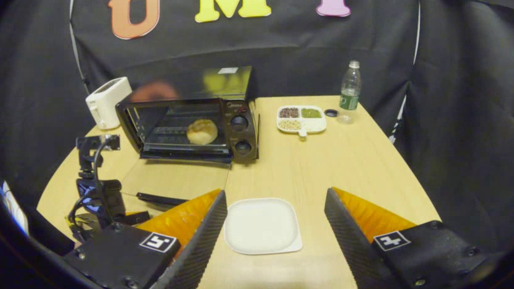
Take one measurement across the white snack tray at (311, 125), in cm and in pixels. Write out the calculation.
Real size ≈ 15.3 cm
Edge pixels: (276, 121), (326, 121)
Size in pixels = 326 - 276 = 50 px
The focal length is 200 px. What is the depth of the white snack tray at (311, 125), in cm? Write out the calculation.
Distance from the camera = focal length × real size / size in pixels = 200 × 15.3 / 50 = 61.2 cm
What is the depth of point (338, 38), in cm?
85.9
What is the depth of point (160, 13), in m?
0.734
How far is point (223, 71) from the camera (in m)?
0.575
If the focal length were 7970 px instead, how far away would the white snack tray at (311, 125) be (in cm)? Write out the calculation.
Distance from the camera = focal length × real size / size in pixels = 7970 × 15.3 / 50 = 2438.8 cm
